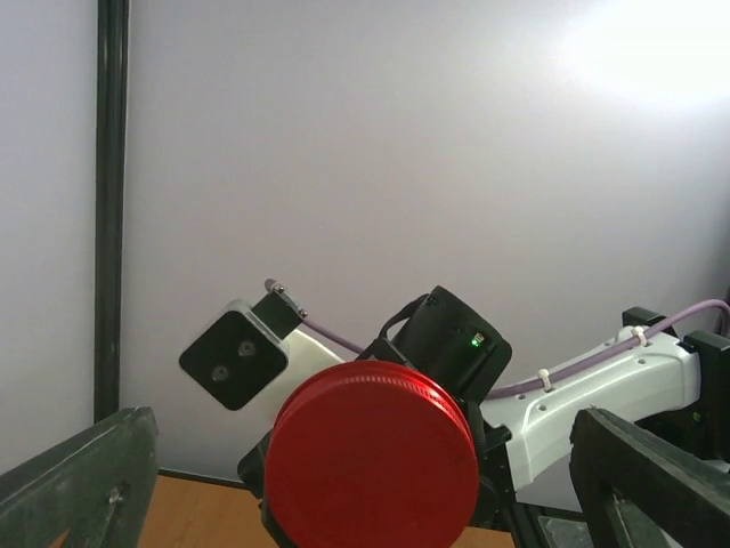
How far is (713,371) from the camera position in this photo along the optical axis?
33.6cm

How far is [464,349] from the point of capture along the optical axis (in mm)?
283

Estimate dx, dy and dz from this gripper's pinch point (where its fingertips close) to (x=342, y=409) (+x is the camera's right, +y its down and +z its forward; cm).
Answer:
(-0.6, 0.3, 3.0)

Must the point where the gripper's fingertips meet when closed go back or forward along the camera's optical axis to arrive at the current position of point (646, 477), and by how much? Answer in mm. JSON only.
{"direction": "back", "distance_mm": 26}

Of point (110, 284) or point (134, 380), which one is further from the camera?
point (134, 380)

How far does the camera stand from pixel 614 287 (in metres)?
0.728

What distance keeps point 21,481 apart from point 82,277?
762 millimetres

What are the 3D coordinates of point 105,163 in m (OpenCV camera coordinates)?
(-0.407, -0.179, 0.706)

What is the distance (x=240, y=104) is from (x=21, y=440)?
0.587m

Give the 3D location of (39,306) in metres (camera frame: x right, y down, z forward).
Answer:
(-0.455, 0.043, 0.625)

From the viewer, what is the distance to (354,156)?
71.1cm

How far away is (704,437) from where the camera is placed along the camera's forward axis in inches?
14.12

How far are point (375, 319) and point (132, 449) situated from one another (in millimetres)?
680

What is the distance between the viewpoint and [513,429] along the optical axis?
318mm

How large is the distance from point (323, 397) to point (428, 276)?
62.9 centimetres

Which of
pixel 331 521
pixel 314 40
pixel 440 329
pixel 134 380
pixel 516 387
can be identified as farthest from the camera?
pixel 134 380

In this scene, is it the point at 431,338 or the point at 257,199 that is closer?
the point at 431,338

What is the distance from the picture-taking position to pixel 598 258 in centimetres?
72.0

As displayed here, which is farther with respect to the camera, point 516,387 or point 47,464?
point 516,387

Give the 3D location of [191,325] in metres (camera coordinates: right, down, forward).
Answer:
(-0.298, 0.087, 0.783)

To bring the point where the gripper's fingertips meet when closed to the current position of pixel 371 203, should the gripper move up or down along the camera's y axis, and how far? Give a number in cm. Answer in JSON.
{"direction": "up", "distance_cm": 15.2}

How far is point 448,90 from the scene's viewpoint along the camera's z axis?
68.6 centimetres

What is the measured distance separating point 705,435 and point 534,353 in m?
0.400

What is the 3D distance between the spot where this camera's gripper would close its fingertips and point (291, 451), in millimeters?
42

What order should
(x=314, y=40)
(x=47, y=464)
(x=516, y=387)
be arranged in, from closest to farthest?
(x=47, y=464)
(x=516, y=387)
(x=314, y=40)

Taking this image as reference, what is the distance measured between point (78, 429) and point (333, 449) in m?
0.820

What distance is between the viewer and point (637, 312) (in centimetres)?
41.0
